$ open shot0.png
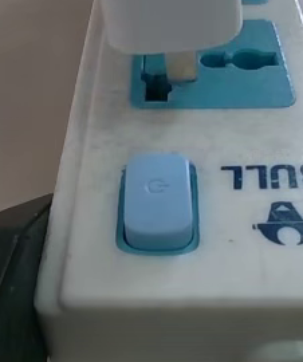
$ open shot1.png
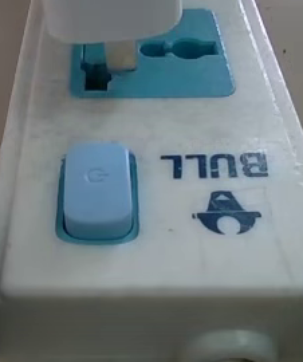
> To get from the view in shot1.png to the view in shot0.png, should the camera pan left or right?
left
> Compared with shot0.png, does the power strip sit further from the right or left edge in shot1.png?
right
